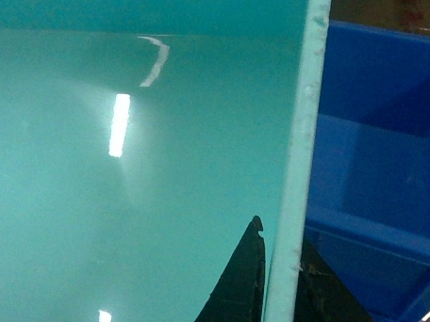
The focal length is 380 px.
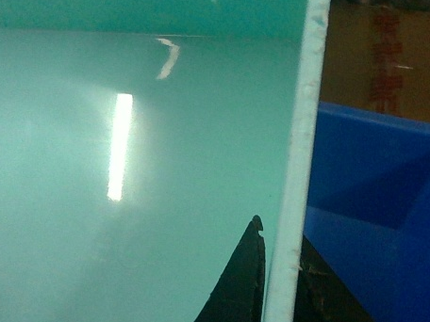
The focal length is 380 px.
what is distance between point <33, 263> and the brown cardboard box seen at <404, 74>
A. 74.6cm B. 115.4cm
A
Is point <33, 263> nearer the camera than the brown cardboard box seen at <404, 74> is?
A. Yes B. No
A
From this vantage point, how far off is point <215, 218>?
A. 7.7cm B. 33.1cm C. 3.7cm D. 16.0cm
D
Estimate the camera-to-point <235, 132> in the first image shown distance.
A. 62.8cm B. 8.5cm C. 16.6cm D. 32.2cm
C
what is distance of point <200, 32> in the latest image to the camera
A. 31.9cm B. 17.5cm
B
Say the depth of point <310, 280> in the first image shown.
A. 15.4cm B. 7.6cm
B
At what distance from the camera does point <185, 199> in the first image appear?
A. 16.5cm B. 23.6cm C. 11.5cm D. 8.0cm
A
